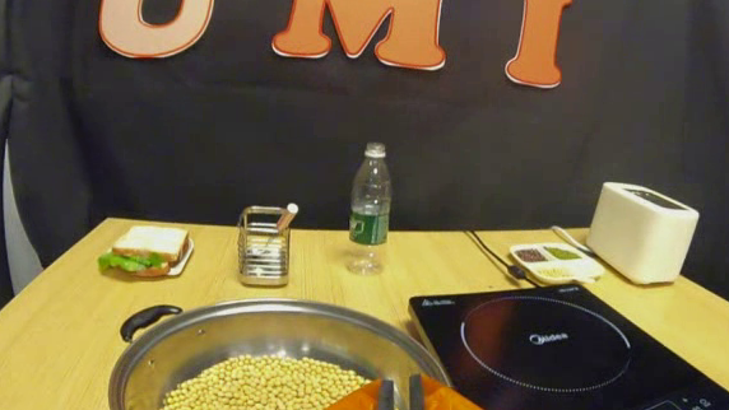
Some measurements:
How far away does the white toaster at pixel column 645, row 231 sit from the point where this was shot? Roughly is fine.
About 58 cm.
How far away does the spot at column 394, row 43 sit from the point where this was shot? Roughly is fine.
About 80 cm.
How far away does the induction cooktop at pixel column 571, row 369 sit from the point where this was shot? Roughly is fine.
About 35 cm.
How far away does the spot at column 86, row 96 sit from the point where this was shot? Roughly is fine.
About 75 cm.
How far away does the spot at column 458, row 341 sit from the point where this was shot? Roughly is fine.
About 41 cm.
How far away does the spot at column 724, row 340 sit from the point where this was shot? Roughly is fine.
About 41 cm.
